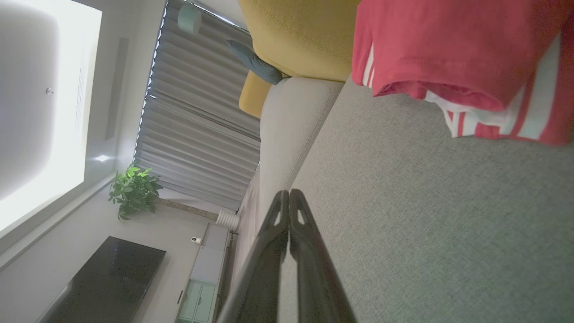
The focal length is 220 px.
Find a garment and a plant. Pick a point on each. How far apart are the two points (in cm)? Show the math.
Garment: pixel (448, 50), depth ≈ 12.0 cm
Plant: pixel (134, 190), depth ≈ 326.0 cm
Offset in the image plane ≈ 238.3 cm
Depth offset = 326.0 - 12.0 = 314.0 cm
Distance = sqrt(offset in the image plane^2 + depth offset^2) = sqrt(238.3^2 + 314.0^2) = 394.2 cm
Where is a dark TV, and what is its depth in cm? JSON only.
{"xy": [108, 282], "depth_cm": 225.1}
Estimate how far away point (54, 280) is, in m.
2.131
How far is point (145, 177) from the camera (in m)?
3.378
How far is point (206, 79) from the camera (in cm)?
346.0
